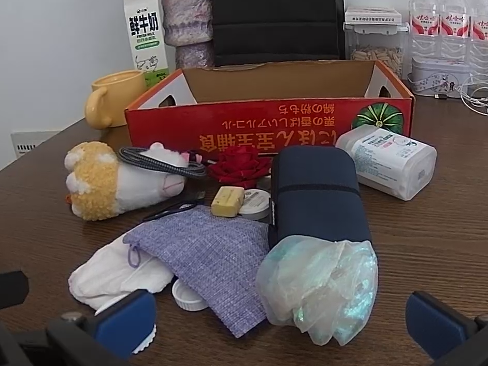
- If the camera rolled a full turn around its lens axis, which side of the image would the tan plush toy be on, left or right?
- Left.
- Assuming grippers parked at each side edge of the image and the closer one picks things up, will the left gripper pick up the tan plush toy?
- Yes.
